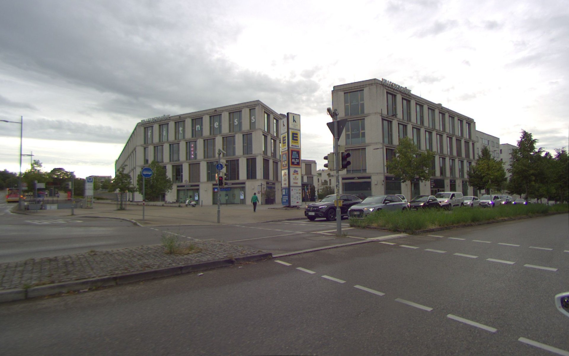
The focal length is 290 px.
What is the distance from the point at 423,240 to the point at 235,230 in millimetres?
6497

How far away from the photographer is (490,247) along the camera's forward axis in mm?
7419

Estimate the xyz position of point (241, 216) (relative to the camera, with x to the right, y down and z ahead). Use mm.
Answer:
(-2876, 2235, 18668)

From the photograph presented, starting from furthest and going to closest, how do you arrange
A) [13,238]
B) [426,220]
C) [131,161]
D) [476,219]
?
1. [131,161]
2. [476,219]
3. [426,220]
4. [13,238]

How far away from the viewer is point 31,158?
4406cm

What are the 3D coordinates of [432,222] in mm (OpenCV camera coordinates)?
(6006, 1659, 11998)

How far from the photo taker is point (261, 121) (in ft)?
159

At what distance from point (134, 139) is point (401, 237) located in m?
64.9

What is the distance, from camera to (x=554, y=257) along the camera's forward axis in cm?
633

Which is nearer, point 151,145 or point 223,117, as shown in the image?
point 223,117

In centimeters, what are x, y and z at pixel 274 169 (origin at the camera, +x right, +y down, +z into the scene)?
(-225, -186, 5427)

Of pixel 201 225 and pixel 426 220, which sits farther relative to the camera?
pixel 201 225

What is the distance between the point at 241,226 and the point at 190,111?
152ft

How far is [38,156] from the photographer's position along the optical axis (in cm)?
4456

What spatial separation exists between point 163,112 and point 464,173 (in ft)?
199

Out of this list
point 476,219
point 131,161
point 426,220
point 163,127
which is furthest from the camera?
point 131,161

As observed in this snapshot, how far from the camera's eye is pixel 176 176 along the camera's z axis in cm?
5585

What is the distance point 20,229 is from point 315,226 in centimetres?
1171

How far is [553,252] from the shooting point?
22.8ft

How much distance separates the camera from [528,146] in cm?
2599

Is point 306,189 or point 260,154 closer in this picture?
point 260,154

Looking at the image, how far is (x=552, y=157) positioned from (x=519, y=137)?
698 inches

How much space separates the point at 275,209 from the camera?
960 inches
